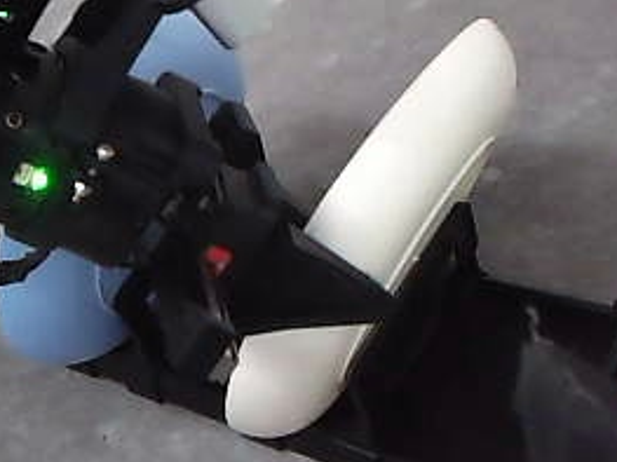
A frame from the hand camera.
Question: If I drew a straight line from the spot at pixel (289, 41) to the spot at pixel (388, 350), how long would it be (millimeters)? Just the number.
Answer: 323

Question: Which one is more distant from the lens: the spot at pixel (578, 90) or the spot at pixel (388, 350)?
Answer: spot at pixel (578, 90)

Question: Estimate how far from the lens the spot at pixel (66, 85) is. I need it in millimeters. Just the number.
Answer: 308

